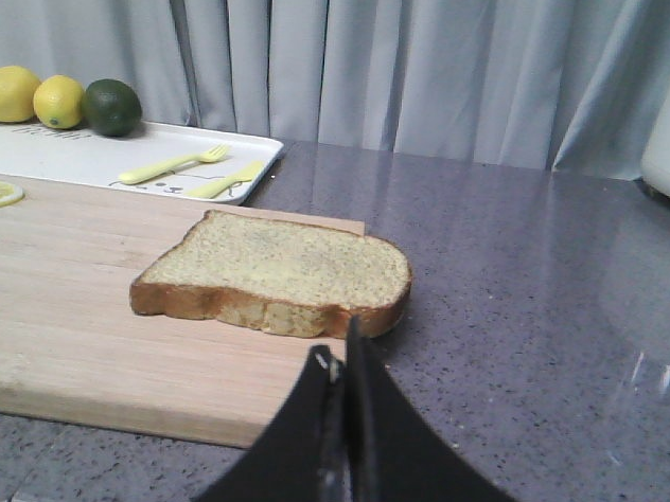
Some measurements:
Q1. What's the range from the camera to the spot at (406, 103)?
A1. 73.3 centimeters

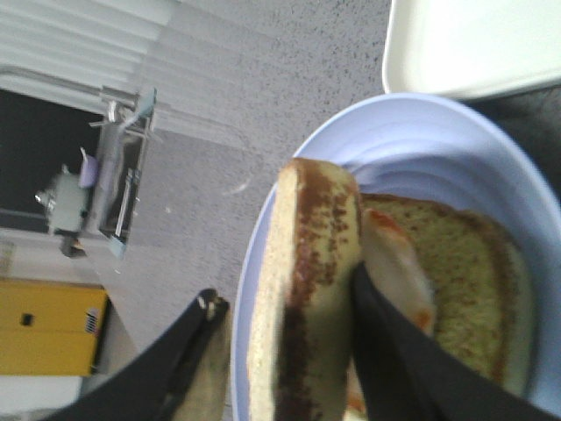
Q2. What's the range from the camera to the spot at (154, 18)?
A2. 102.4 centimeters

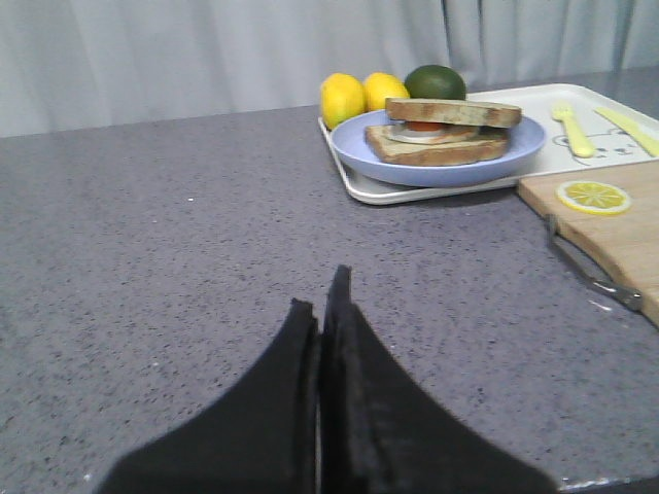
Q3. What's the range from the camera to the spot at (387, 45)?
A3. 76.1 centimeters

